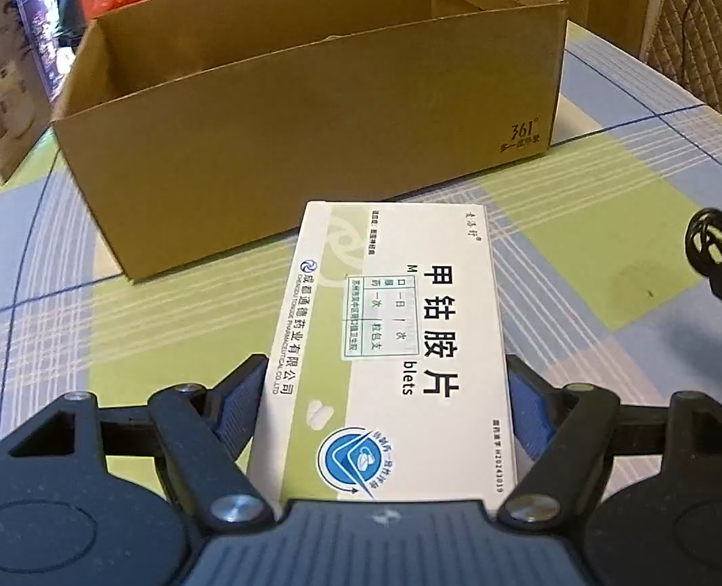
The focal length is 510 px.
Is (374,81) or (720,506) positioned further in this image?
(374,81)

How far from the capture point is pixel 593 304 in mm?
279

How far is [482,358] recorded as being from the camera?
0.461 ft

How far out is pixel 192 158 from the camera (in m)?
0.270

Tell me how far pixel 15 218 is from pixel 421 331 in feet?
1.370

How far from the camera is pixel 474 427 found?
4.99 inches

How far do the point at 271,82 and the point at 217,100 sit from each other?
0.031 meters

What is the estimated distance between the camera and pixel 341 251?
0.566ft

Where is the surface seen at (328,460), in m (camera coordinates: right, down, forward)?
(-0.009, 0.043, 0.124)

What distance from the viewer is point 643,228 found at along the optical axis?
1.035 feet

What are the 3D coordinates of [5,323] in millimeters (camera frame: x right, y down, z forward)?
(-261, 29, 305)

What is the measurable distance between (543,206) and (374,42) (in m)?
0.167

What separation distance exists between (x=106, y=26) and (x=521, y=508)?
46.6cm

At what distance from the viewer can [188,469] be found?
74 mm

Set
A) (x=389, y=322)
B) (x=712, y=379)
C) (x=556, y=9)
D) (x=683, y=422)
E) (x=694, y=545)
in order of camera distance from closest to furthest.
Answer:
1. (x=694, y=545)
2. (x=683, y=422)
3. (x=389, y=322)
4. (x=712, y=379)
5. (x=556, y=9)

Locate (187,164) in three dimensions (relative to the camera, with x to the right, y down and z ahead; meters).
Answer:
(-0.101, -0.072, 0.273)

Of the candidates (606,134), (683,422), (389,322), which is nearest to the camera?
(683,422)

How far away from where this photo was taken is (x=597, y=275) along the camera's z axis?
0.293 meters

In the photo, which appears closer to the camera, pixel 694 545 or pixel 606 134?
pixel 694 545

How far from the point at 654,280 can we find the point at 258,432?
10.51 inches

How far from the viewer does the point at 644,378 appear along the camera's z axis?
0.789 feet

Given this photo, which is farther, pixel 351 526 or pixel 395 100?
pixel 395 100
